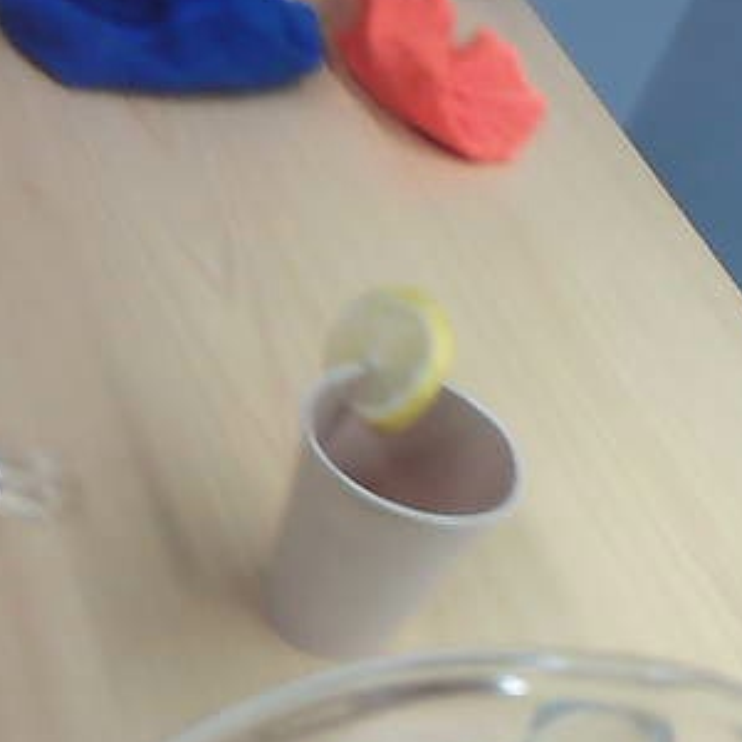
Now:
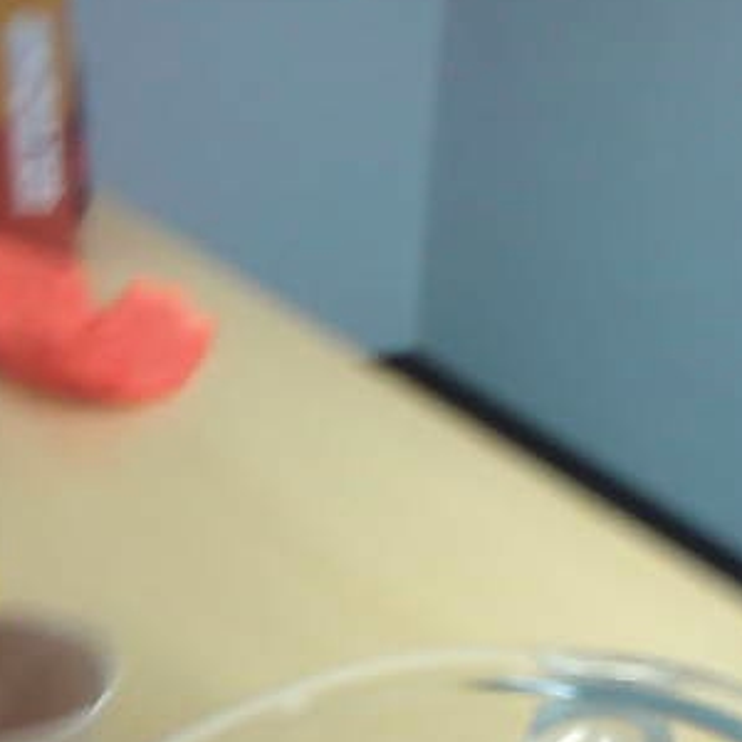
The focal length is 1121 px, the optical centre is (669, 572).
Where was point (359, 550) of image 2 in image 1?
[641, 393]
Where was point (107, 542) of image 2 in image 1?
[437, 300]
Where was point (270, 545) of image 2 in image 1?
[569, 358]
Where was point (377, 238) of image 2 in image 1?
[630, 24]
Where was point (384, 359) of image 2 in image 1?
hidden
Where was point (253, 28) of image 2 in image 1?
out of view
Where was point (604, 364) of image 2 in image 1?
out of view
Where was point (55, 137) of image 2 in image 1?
out of view
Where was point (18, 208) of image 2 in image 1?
out of view
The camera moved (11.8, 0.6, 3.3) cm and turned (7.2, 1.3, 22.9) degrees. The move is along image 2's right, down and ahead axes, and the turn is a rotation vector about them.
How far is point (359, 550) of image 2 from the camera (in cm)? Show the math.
In image 1: (641, 393)
Lens distortion: small
Corrected for the turn = (641, 393) rotated by (-7.2, -1.3, -22.9) degrees = (577, 561)
Parallax in x = 577 - 359 = 218 px
Pixels from centre = 577 - 669 = -92 px
Depth = (focal length * move right - pixels from centre * move ahead) / parallax = (1121 * 11.8 - (-92) * 3.3) / 218 = (13227.8 - (-303.6)) / 218 = 13531.4 / 218 = 62.1 cm
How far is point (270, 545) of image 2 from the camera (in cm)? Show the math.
In image 1: (569, 358)
Lens distortion: small
Corrected for the turn = (569, 358) rotated by (-7.2, -1.3, -22.9) degrees = (498, 557)
Parallax in x = 498 - 270 = 228 px
Pixels from centre = 498 - 669 = -171 px
Depth = (focal length * move right - pixels from centre * move ahead) / parallax = (1121 * 11.8 - (-171) * 3.3) / 228 = (13227.8 - (-564.3)) / 228 = 13792.1 / 228 = 60.5 cm
